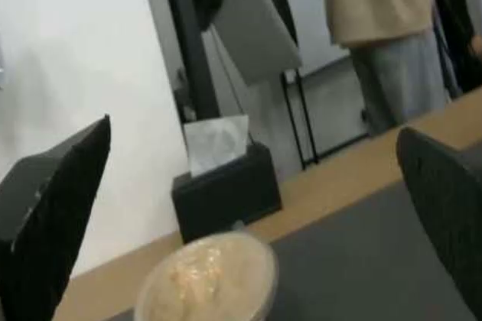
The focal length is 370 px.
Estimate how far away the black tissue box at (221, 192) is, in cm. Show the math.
True size: about 19.1 cm
Edge pixels: (175, 207), (275, 175)
Apparent size = sqrt((275 - 175)^2 + (207 - 175)^2) = 105 px
Depth = focal length * true size / apparent size = 370 * 19.1 / 105 = 67.3 cm
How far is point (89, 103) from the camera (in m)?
0.889
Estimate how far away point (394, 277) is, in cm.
42.9
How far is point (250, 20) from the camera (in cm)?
195.1
